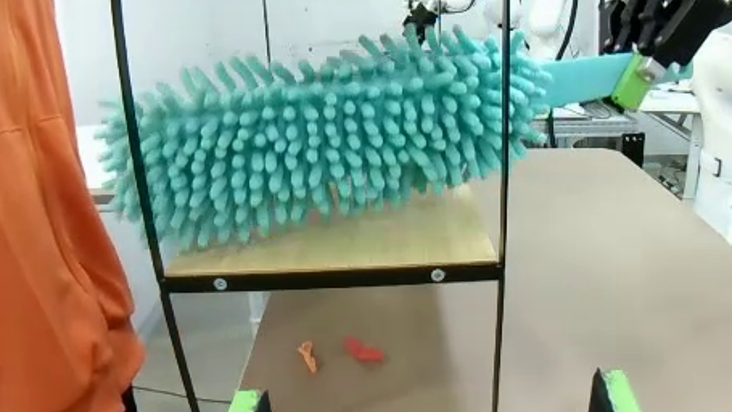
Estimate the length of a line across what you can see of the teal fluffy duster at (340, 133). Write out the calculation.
True size ≈ 20.3 cm
Endpoints: (146, 165), (501, 107)
Size in the image = √((501 − 146)² + (165 − 107)²) = 360 px
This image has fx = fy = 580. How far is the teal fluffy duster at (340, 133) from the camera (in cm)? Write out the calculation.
Distance from the camera = focal length × true size / size in the image = 580 × 20.3 / 360 = 32.7 cm
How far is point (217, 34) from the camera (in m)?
3.199
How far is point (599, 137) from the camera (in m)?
2.059
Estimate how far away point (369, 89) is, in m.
0.305
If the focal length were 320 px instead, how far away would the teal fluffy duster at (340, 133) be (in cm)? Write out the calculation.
Distance from the camera = focal length × true size / size in the image = 320 × 20.3 / 360 = 18.0 cm
